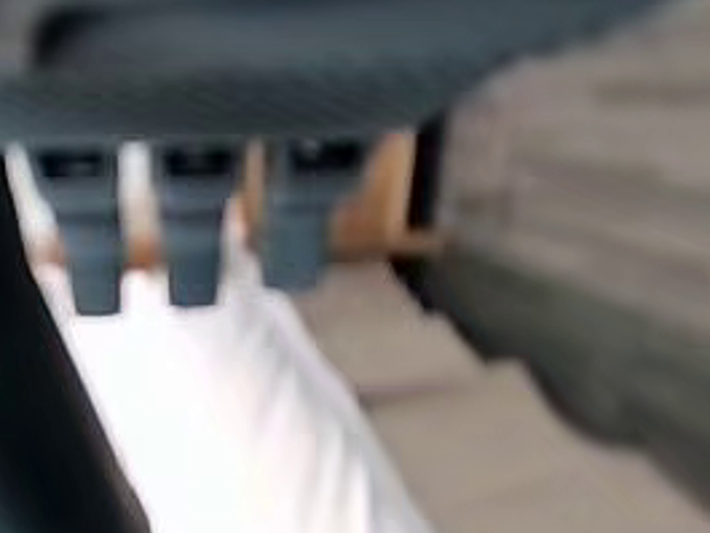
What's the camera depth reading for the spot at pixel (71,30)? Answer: Close to 59 millimeters.
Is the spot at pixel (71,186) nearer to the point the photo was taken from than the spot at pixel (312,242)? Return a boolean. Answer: true
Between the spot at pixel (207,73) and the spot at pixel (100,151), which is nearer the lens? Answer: The spot at pixel (207,73), by the look of it.
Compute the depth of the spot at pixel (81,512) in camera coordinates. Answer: Estimated at 67 millimeters.
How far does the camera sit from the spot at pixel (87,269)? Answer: Roughly 163 millimeters.
